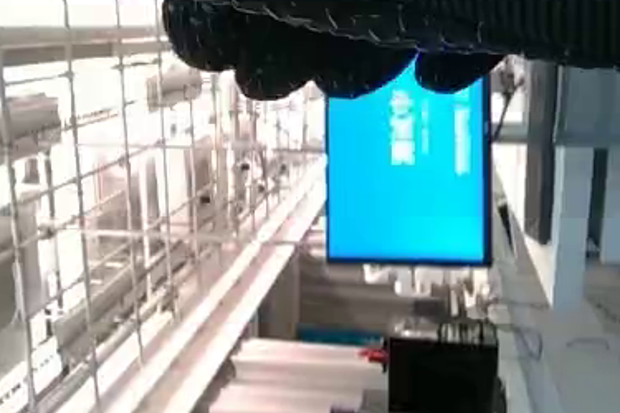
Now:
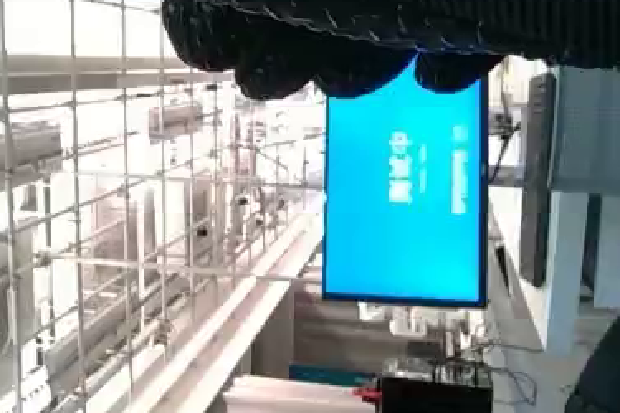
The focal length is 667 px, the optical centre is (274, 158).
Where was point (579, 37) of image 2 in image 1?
on the gripper
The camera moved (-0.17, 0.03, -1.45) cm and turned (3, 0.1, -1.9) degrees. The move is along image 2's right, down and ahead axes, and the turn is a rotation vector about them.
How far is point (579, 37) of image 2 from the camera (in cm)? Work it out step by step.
Match in image 1: it moves with the camera, so can't triangulate
Depth ≈ 5.6 cm
